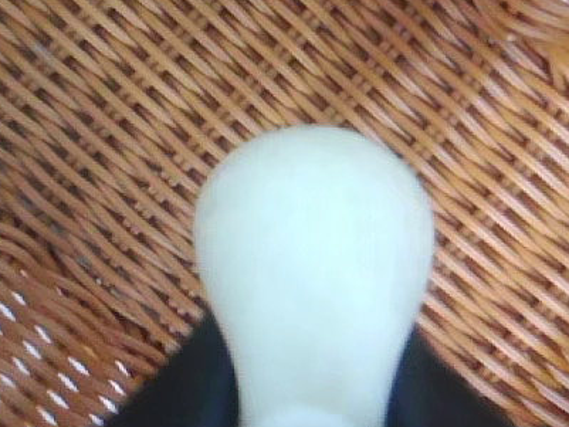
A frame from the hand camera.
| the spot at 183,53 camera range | 17.7 centimeters |
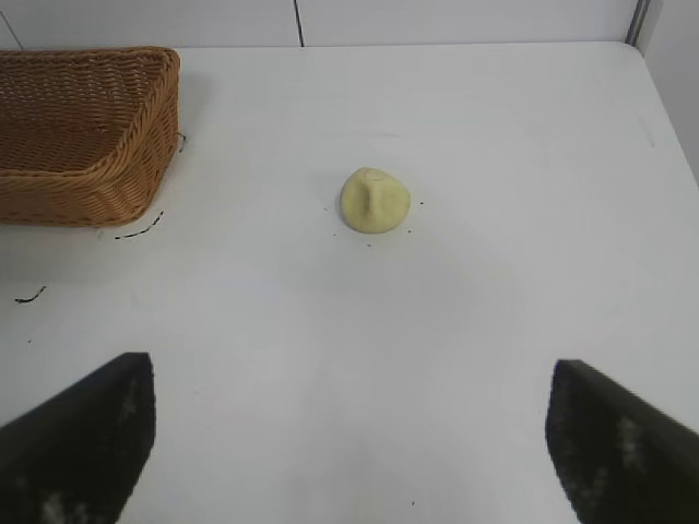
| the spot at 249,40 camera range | 72.1 centimeters |
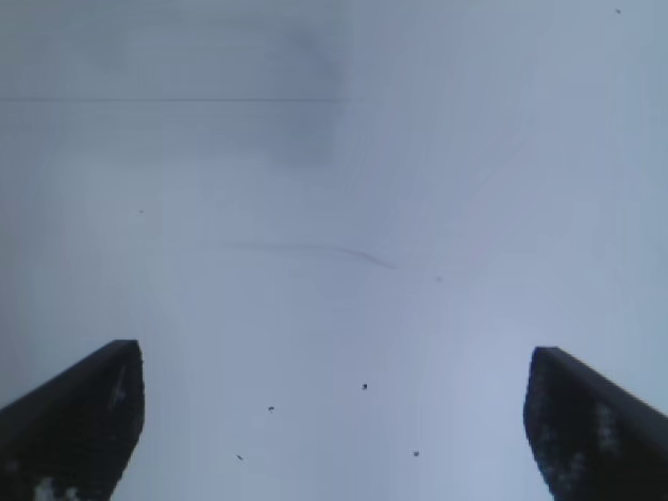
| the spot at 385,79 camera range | 25.1 centimeters |
